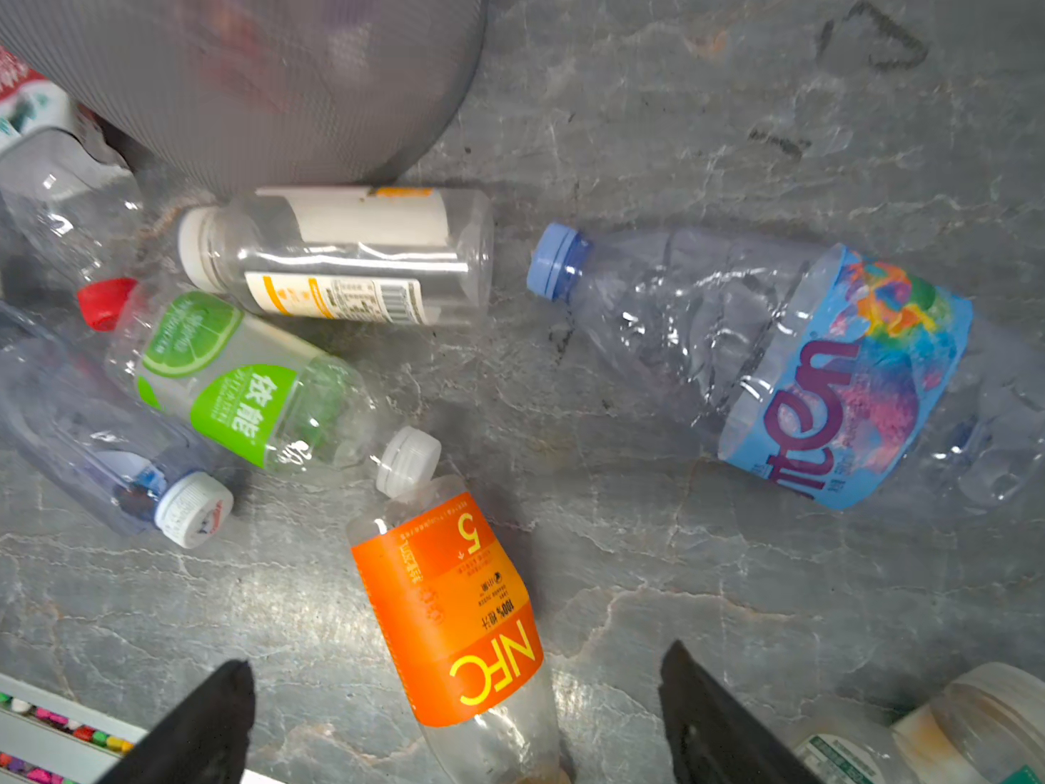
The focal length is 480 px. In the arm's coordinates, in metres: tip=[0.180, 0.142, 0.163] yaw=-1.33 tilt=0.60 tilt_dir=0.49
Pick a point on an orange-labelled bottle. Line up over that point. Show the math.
Orange-labelled bottle: at (447, 607)
Where the gripper would land: (495, 571)
Error right in the image ≈ -0.018 m
Error up in the image ≈ -0.012 m
Image right, in the arm's axes = (cos(yaw), sin(yaw)) = (cos(-1.33), sin(-1.33)) = (0.238, -0.971)
Image up, in the arm's axes = (-sin(yaw), cos(yaw)) = (0.971, 0.238)
Move = error right · image right + error up · image up = -0.018 · (0.238, -0.971) + (-0.012) · (0.971, 0.238) = (-0.016, 0.015) m
New position = tip + move = (0.180, 0.142) + (-0.016, 0.015) = (0.164, 0.157) m
Distance to move = √((-0.016)² + 0.015²) = 0.022 m
Lined up already (within 0.02 m)? 0.022 ≥ 0.02, so no
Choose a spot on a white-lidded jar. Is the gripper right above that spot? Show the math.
White-lidded jar: at (1011, 734)
Where the gripper would land: (495, 571)
Error right in the image ≈ 0.189 m
Error up in the image ≈ -0.054 m
Image right, in the arm's axes = (cos(yaw), sin(yaw)) = (cos(-1.33), sin(-1.33)) = (0.238, -0.971)
Image up, in the arm's axes = (-sin(yaw), cos(yaw)) = (0.971, 0.238)
Move = error right · image right + error up · image up = 0.189 · (0.238, -0.971) + (-0.054) · (0.971, 0.238) = (-0.007, -0.196) m
New position = tip + move = (0.180, 0.142) + (-0.007, -0.196) = (0.173, -0.054) m
Distance to move = √((-0.007)² + (-0.196)²) = 0.196 m
Lined up (within 0.02 m)? 0.196 ≥ 0.02, so no
